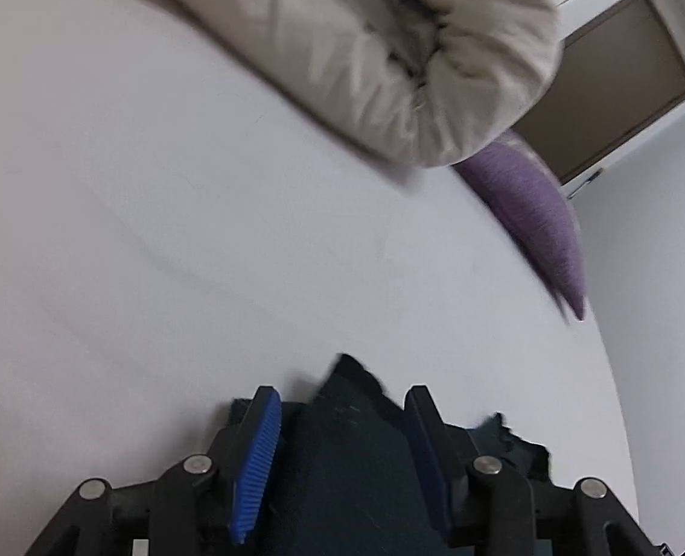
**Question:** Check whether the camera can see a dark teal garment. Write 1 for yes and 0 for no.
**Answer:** 1

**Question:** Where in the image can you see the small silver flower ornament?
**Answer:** This photo doesn't show any small silver flower ornament.

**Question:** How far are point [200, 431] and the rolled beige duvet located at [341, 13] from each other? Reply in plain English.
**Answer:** 40.0 centimeters

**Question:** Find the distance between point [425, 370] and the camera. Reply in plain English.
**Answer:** It's 28.0 centimeters away.

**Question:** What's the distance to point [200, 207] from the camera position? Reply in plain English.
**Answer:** About 21.4 centimeters from the camera.

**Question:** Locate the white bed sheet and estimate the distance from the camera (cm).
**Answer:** [100, 242], 15.8 centimeters

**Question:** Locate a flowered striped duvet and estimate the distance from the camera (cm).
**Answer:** I don't see the flowered striped duvet anywhere in the frame.

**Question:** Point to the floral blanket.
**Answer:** I can't tell, because I don't see any floral blanket.

